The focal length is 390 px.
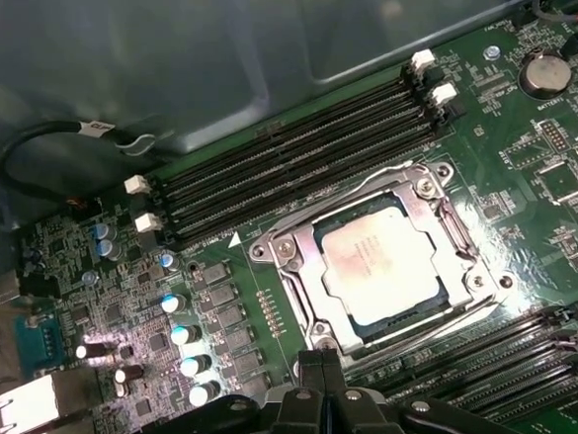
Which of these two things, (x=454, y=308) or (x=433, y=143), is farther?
(x=433, y=143)

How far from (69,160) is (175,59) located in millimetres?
68

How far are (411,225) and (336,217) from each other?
0.109 feet

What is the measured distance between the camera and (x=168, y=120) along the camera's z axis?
0.181m

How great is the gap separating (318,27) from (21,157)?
0.132 metres

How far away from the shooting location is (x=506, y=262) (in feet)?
0.552

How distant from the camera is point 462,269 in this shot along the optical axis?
0.165 metres

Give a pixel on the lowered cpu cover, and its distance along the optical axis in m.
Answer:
(295, 263), 0.177 m

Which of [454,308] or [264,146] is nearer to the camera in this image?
[454,308]

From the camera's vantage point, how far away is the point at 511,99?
0.188 metres

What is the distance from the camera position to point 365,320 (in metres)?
0.164

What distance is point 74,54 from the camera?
0.131 m

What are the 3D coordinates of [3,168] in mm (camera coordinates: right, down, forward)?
(-111, -19, 152)

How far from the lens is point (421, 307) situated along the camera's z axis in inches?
6.40

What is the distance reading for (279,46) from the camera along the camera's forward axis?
162 millimetres

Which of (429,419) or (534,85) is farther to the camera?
(534,85)

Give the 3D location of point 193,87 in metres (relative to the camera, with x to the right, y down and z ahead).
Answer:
(-0.041, -0.055, 0.167)

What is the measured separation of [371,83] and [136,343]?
0.559ft
